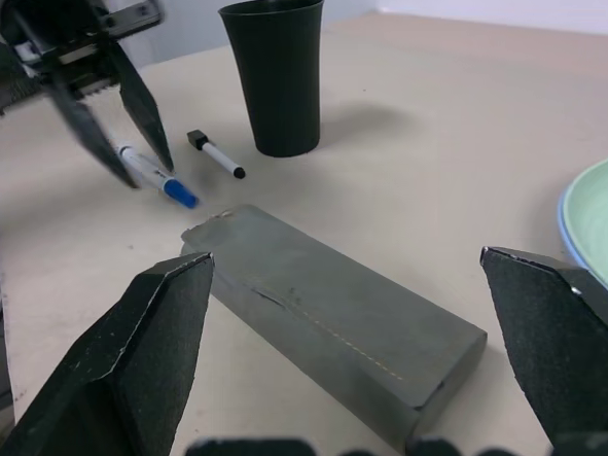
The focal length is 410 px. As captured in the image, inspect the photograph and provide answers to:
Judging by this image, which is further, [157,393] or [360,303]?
[360,303]

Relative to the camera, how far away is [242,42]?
0.910 ft

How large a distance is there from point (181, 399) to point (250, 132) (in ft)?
1.072

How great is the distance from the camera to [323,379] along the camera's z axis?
168 millimetres

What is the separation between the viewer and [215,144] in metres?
0.366

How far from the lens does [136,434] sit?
0.210 feet

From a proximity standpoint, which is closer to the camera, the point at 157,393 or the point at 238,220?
the point at 157,393

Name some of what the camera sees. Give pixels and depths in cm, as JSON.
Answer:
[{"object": "blue marker", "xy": [158, 176], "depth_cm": 31.1}, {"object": "black cup", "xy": [276, 72], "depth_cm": 28.8}, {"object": "black marker", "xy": [215, 154], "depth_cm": 33.5}, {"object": "blue plate", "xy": [563, 225], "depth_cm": 19.5}]

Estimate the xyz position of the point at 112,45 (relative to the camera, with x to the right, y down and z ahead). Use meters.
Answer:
(-0.110, -0.105, 0.231)

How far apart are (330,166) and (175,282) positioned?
25.0 cm

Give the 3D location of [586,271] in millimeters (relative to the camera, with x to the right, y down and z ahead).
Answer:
(52, 8, 75)

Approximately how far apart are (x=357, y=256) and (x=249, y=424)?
10.6 cm

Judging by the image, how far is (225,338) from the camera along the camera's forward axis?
7.81 inches

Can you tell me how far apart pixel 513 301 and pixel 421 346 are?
6.4 cm

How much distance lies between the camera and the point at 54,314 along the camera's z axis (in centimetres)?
22.1

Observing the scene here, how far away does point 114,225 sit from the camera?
0.921 ft

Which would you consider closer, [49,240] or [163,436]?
[163,436]

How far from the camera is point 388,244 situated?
0.237 metres
